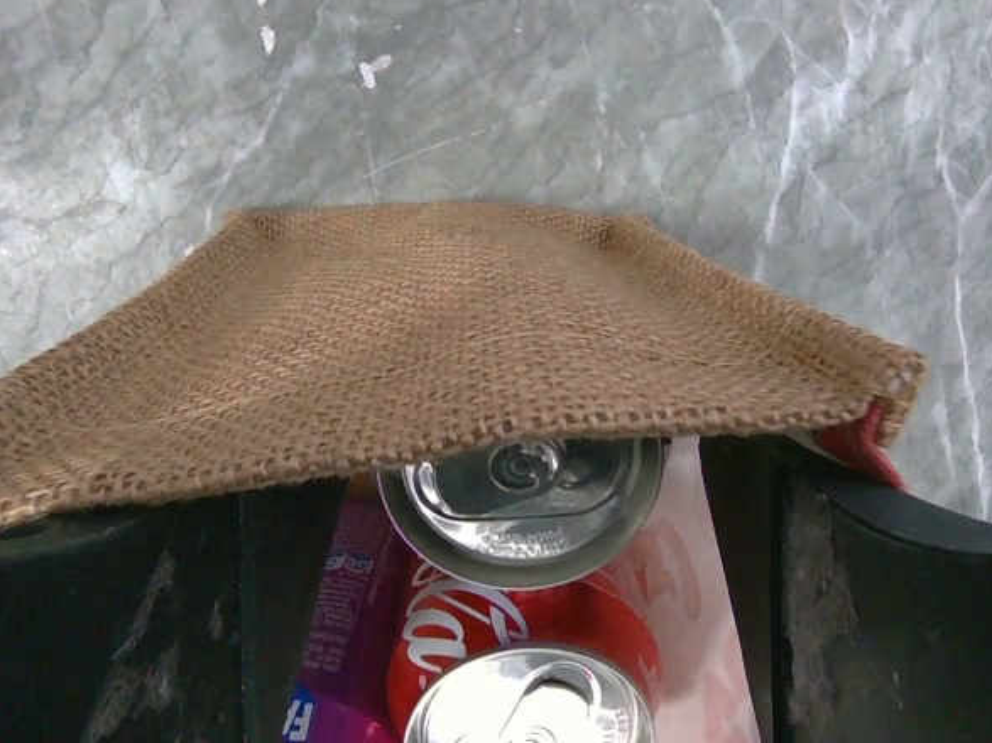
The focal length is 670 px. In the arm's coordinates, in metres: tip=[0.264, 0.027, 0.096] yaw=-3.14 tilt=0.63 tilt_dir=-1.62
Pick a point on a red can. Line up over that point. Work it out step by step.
Red can: pixel (455, 620)
Where the gripper would land: (538, 407)
Gap right in the picture: about -0.018 m
Gap up in the picture: about -0.042 m
Picture right, in the arm's axes = (cos(yaw), sin(yaw)) = (cos(-3.14), sin(-3.14)) = (-1.000, -0.002)
Picture up, in the arm's axes = (-sin(yaw), cos(yaw)) = (0.002, -1.000)
Move = gap right * picture right + gap up * picture up = -0.018 * (-1.000, -0.002) + (-0.042) * (0.002, -1.000) = (0.018, 0.042) m
New position = tip + move = (0.264, 0.027) + (0.018, 0.042) = (0.282, 0.069) m
Length of the move = sqrt(0.018^2 + 0.042^2) = 0.046 m
Lined up before the move (within 0.02 m)? 0.046 >= 0.02, so no
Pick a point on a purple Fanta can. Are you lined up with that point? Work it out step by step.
Purple Fanta can: pixel (338, 701)
Where the gripper would land: (538, 407)
Gap right in the picture: about -0.046 m
Gap up in the picture: about -0.068 m
Picture right, in the arm's axes = (cos(yaw), sin(yaw)) = (cos(-3.14), sin(-3.14)) = (-1.000, -0.002)
Picture up, in the arm's axes = (-sin(yaw), cos(yaw)) = (0.002, -1.000)
Move = gap right * picture right + gap up * picture up = -0.046 * (-1.000, -0.002) + (-0.068) * (0.002, -1.000) = (0.046, 0.068) m
New position = tip + move = (0.264, 0.027) + (0.046, 0.068) = (0.310, 0.095) m
Length of the move = sqrt(0.046^2 + 0.068^2) = 0.082 m
Lined up (within 0.02 m)? 0.082 >= 0.02, so no
